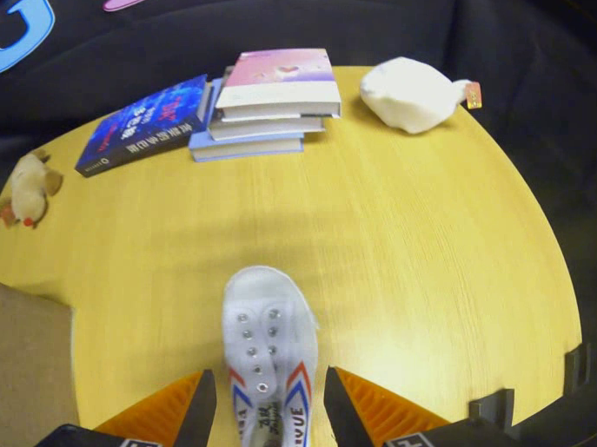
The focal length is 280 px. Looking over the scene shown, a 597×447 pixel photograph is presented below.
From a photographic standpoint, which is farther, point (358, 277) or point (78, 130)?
point (78, 130)

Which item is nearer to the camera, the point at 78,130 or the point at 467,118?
the point at 467,118

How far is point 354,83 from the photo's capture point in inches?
19.13

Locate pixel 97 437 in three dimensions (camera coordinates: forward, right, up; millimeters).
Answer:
(47, -63, -76)

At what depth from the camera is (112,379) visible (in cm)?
23.7

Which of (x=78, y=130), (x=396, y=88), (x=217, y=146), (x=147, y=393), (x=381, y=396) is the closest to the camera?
(x=381, y=396)

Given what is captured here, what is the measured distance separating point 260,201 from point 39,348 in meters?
0.35

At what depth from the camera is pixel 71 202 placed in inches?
15.88

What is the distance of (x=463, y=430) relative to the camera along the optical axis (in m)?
0.06

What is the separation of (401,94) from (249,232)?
11.36 inches

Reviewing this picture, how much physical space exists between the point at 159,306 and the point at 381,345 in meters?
0.25

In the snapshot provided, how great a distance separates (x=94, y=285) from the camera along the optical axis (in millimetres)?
310

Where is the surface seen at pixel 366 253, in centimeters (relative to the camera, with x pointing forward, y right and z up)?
(29.2, 7.1, -3.4)

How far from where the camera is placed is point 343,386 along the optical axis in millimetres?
113

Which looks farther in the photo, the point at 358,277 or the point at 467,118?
the point at 467,118

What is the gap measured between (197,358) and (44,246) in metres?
0.38

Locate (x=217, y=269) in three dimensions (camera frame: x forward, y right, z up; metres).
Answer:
(0.304, -0.090, -0.057)

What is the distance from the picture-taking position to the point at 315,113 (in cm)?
34.1

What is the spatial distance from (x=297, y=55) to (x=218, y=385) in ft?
1.84

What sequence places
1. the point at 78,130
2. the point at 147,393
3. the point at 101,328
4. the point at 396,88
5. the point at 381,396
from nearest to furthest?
the point at 381,396 → the point at 147,393 → the point at 101,328 → the point at 396,88 → the point at 78,130

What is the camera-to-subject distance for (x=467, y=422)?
62mm

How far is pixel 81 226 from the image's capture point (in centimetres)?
37.0

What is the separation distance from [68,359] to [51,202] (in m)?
0.37
